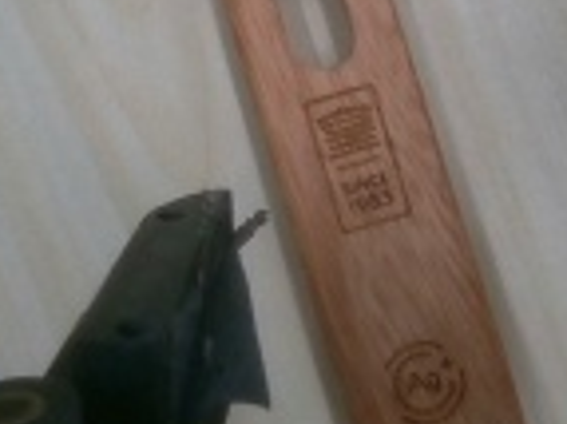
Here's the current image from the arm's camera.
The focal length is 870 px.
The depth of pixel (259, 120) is 137 mm.
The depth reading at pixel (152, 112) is 138 mm.
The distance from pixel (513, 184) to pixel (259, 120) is 42 mm.
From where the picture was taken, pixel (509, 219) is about 135 mm away.
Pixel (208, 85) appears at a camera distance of 138 mm.
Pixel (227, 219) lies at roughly 131 mm from the camera.
